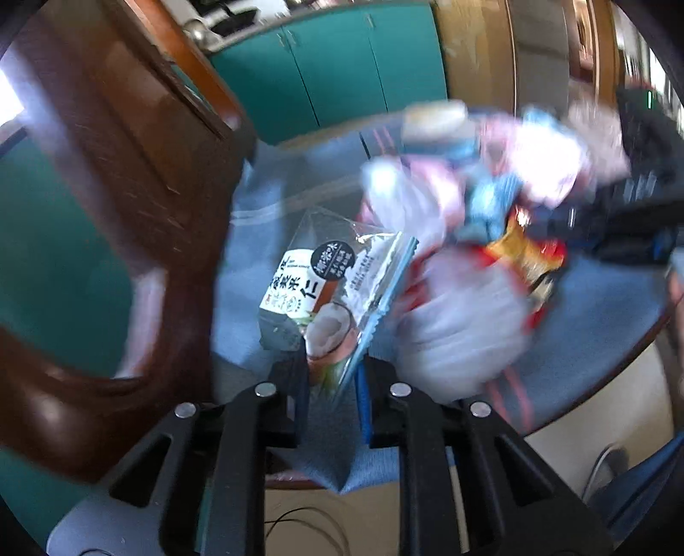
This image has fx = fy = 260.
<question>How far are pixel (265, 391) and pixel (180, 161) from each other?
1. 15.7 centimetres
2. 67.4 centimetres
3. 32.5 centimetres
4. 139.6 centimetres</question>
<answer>1. 15.7 centimetres</answer>
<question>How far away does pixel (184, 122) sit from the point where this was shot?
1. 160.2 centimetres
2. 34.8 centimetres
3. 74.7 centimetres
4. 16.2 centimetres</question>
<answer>4. 16.2 centimetres</answer>
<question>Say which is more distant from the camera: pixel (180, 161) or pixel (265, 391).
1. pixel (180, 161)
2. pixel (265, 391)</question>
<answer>1. pixel (180, 161)</answer>
